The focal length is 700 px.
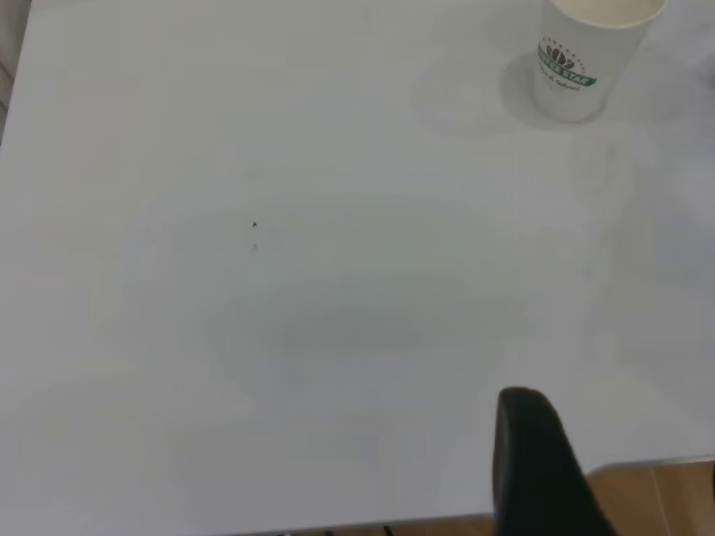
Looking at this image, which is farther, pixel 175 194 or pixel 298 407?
pixel 175 194

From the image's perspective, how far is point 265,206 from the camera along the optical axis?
1.880 feet

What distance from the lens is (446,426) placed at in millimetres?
489

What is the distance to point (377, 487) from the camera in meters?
0.47

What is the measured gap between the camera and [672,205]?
1.848 feet

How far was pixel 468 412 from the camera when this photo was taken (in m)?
0.49

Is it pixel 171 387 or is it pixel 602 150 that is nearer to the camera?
pixel 171 387

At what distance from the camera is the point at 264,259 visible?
1.810ft

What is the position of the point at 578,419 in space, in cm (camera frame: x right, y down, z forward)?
(15.4, 10.6, 48.9)

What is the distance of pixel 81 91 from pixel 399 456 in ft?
1.39

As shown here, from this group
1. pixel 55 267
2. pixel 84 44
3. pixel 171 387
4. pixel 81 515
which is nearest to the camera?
pixel 81 515

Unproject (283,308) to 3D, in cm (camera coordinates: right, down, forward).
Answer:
(-5.6, 3.1, 53.3)

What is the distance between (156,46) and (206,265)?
23.4cm

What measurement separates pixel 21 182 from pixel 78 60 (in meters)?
0.13

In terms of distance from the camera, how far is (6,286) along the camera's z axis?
547mm

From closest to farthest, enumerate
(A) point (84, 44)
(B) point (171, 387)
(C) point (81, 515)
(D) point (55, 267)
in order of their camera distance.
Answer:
1. (C) point (81, 515)
2. (B) point (171, 387)
3. (D) point (55, 267)
4. (A) point (84, 44)

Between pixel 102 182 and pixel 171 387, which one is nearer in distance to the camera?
pixel 171 387

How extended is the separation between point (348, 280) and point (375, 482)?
15.3 centimetres

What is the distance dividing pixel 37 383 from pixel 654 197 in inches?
19.41

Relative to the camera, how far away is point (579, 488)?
0.306 ft

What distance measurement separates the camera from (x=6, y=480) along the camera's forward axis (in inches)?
18.97

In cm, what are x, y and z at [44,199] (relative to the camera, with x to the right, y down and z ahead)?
(-25.5, -5.5, 58.1)

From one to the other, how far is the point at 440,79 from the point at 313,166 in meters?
0.14
